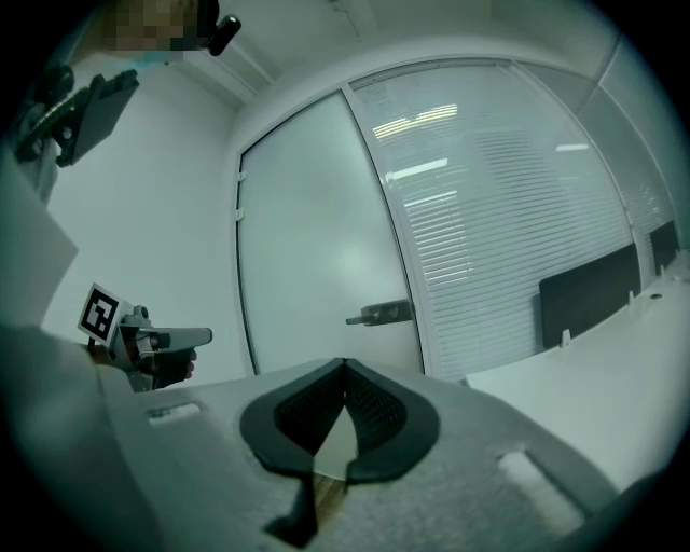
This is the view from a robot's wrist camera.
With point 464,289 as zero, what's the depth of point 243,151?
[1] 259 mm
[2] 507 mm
2

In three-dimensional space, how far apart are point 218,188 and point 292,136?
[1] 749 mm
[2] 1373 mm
1

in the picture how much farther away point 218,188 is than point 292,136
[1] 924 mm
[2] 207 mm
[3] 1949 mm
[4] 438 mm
2

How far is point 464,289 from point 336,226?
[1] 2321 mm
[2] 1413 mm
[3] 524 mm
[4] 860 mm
3

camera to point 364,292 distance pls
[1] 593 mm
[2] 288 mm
1

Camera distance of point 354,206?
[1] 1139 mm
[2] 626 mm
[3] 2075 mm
2

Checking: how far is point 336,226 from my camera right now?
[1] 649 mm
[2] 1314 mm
1

